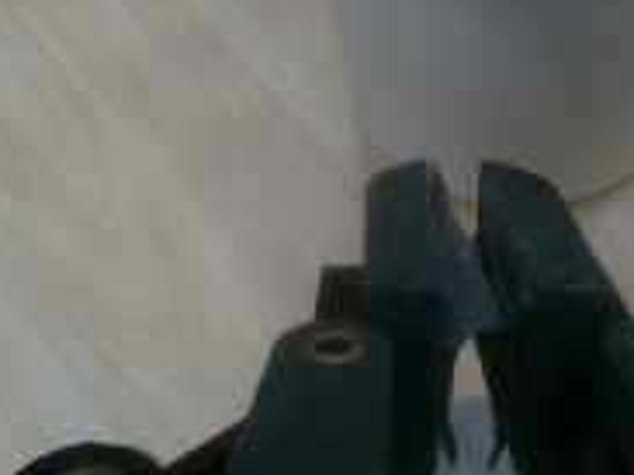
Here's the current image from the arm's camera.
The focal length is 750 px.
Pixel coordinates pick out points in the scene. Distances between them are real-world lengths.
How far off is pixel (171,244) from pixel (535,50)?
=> 84 mm
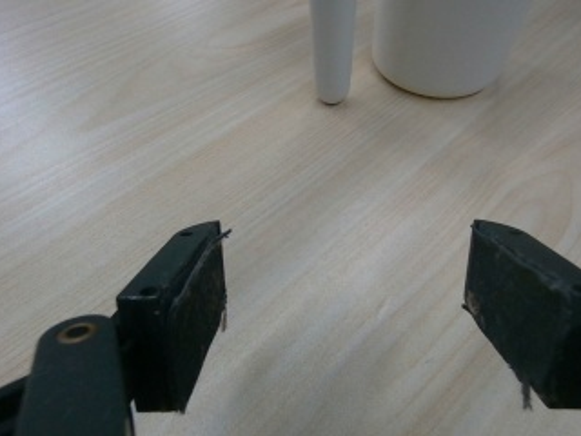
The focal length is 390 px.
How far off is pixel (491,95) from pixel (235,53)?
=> 145 mm
